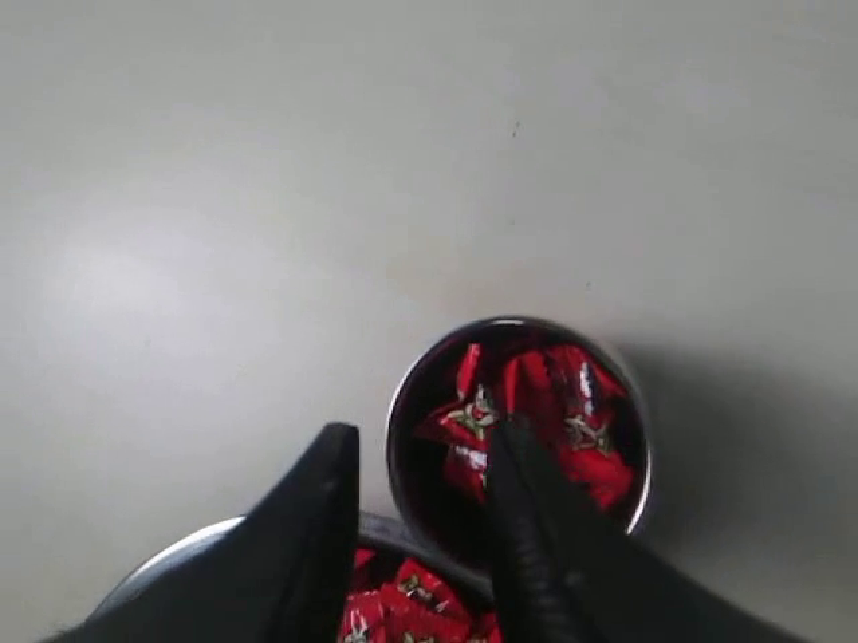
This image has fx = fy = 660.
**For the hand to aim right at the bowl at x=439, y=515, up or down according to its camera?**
down

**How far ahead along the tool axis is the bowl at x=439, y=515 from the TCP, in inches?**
1.6

